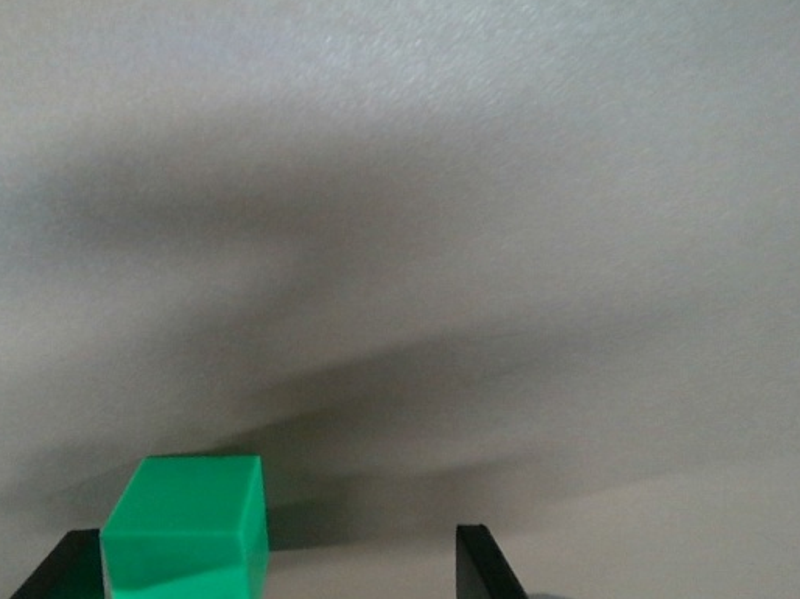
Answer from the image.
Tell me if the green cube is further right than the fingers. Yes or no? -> no
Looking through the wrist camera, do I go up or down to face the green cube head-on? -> up
